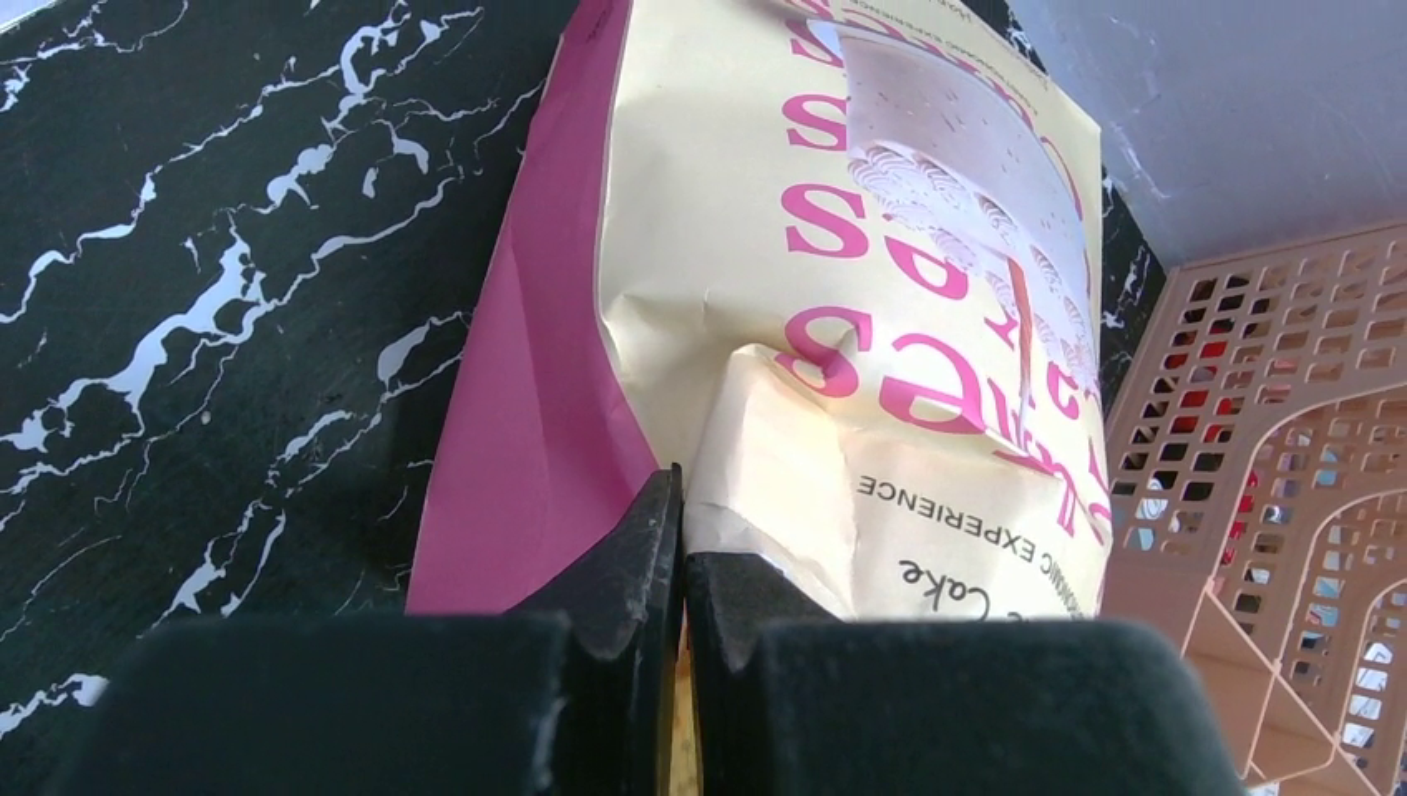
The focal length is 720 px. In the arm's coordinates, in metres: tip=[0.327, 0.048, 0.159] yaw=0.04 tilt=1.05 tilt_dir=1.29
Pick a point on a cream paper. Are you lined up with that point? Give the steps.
Cream paper: pixel (847, 256)
Going straight down, the gripper lands at: (681, 495)
Gap right in the image ≈ 0.025 m
Gap up in the image ≈ 0.048 m
Image right, in the arm's axes = (cos(yaw), sin(yaw)) = (cos(0.04), sin(0.04)) = (0.999, 0.040)
Image up, in the arm's axes = (-sin(yaw), cos(yaw)) = (-0.040, 0.999)
Move = gap right × image right + gap up × image up = 0.025 × (0.999, 0.040) + 0.048 × (-0.040, 0.999) = (0.023, 0.049) m
New position = tip + move = (0.327, 0.048) + (0.023, 0.049) = (0.350, 0.097) m
Length of the move = √(0.023² + 0.049²) = 0.054 m
Lined up (within 0.02 m)? 0.054 ≥ 0.02, so no
